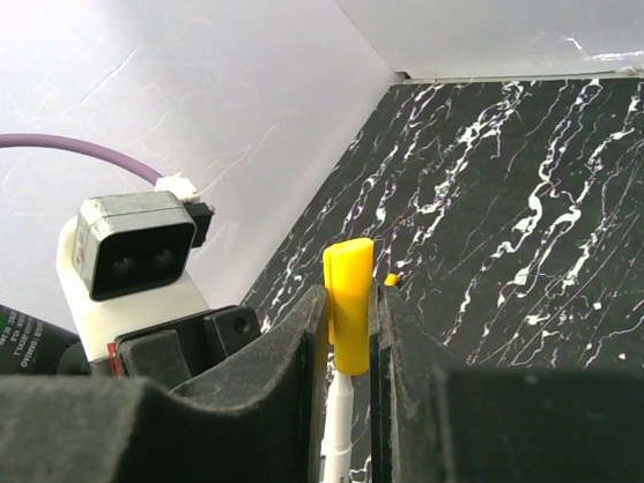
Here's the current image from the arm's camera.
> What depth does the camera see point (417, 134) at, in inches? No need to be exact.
28
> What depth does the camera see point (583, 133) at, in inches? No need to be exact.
20
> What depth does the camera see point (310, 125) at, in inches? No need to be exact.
32
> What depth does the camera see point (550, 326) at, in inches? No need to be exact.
16
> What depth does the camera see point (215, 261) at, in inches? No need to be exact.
31
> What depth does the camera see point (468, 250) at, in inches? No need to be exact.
21
